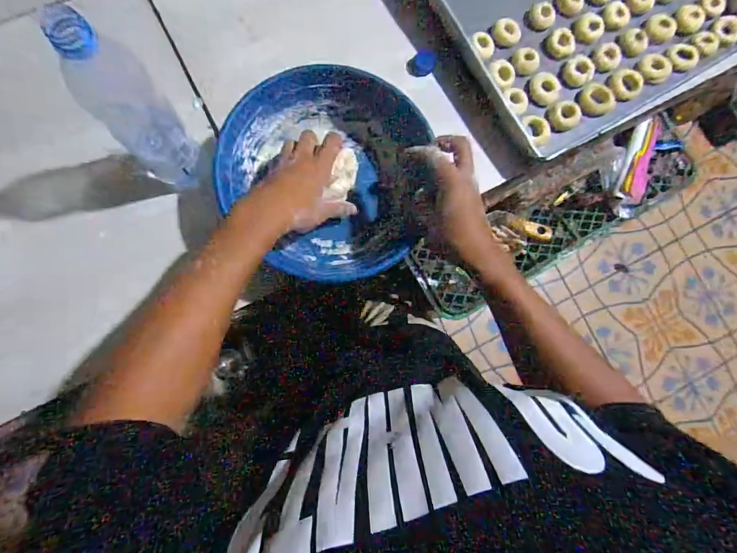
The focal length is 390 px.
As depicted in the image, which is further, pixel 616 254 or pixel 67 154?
pixel 616 254

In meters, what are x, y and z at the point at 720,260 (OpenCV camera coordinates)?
(1.433, -0.065, 1.597)

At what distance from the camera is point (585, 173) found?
709 millimetres

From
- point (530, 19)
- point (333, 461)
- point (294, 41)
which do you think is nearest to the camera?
point (333, 461)

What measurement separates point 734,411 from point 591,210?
1.54 metres

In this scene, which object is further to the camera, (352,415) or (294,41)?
(294,41)

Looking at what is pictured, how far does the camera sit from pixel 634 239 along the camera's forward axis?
5.229 ft

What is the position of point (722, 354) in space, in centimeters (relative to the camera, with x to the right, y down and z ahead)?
(141.8, 31.1, 157.5)

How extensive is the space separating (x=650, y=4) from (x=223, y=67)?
69.5cm

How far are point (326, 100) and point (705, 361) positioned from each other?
6.062ft

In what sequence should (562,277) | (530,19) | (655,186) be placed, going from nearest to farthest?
(530,19), (655,186), (562,277)

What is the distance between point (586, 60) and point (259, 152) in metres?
0.49

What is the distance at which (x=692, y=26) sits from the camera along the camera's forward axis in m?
0.62

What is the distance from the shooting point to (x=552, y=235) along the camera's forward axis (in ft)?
2.43

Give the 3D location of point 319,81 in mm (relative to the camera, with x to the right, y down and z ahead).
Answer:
(-63, -249, 501)

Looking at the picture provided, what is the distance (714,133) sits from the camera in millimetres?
1625

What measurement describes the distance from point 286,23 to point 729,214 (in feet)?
6.16

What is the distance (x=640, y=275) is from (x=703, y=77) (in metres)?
1.18

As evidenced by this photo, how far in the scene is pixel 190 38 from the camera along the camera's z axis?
0.65m

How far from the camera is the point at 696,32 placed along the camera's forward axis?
62.2cm

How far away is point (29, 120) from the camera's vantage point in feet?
1.95

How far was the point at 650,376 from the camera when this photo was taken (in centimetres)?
157.2

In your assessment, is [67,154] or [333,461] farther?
[67,154]
